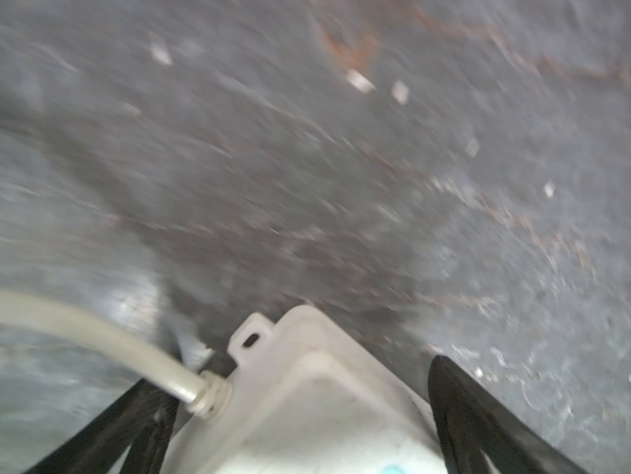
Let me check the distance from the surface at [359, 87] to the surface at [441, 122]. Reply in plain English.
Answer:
My estimate is 1.2 in.
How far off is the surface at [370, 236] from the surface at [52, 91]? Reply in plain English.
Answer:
Somewhere around 4.0 in.
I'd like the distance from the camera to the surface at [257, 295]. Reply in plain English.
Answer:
I'd estimate 3.7 in.
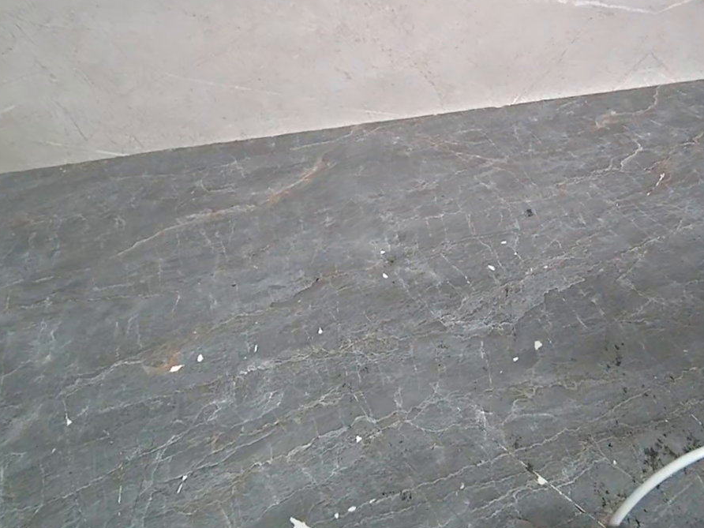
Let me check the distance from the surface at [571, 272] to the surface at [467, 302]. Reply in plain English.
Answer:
My estimate is 2.8 in.
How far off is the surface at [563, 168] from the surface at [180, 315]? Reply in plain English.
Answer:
Somewhere around 12.1 in.
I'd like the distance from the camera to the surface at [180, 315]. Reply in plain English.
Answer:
I'd estimate 14.7 in.
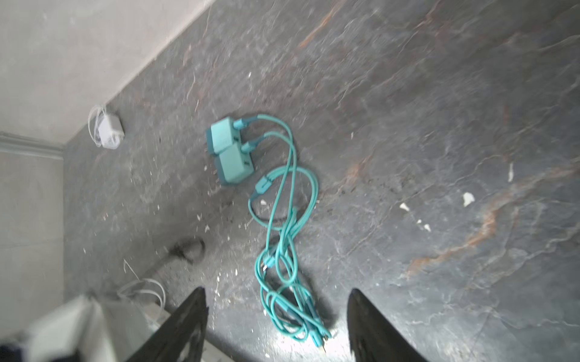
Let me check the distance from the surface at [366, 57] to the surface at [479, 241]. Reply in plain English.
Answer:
My estimate is 7.7 in.
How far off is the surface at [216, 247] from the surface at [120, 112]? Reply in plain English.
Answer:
Somewhere around 16.2 in.
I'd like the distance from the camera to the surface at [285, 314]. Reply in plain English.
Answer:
I'd estimate 9.7 in.
